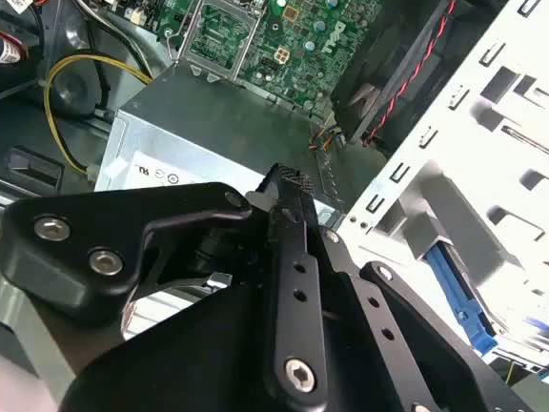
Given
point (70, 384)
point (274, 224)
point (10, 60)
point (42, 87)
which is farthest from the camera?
point (42, 87)

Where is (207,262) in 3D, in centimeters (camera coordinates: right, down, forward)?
(-2.0, 1.7, 11.1)

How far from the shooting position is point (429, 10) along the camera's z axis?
0.181 metres

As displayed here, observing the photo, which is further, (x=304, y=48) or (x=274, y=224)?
(x=304, y=48)

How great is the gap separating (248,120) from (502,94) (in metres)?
0.205

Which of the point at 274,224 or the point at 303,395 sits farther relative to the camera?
the point at 274,224

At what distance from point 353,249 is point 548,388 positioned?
2.041 m

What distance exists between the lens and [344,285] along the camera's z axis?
0.103 metres

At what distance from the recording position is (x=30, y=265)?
0.067 metres

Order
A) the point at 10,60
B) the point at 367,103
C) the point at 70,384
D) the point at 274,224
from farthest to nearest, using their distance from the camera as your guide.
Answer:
the point at 10,60 → the point at 367,103 → the point at 274,224 → the point at 70,384

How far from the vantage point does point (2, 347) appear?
78 mm

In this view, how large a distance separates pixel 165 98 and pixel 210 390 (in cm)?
20.8

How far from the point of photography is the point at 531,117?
349 millimetres

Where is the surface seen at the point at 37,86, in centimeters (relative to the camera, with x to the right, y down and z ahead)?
(-20.7, -10.5, 32.1)

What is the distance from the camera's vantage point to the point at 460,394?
90mm

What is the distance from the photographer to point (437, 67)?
0.182 m

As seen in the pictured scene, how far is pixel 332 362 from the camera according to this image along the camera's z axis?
8.1 cm

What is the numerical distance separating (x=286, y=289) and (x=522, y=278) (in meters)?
0.257

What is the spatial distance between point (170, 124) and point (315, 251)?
130 mm

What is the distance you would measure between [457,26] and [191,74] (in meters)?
0.195

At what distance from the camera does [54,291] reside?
67 mm

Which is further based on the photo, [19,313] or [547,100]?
[547,100]

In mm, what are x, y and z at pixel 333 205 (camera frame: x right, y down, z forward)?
(35, 0, 229)
